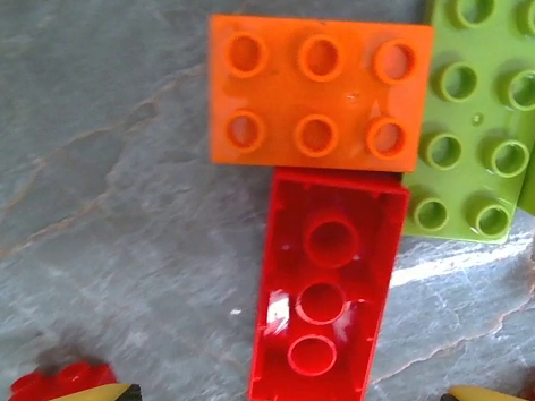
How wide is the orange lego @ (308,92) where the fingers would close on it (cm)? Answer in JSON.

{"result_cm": 3.1}

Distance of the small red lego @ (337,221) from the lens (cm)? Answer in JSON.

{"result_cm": 10.6}

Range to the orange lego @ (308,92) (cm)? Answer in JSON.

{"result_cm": 9.8}

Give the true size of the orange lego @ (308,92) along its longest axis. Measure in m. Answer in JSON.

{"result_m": 0.047}

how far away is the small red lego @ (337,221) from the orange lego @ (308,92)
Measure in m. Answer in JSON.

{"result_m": 0.030}

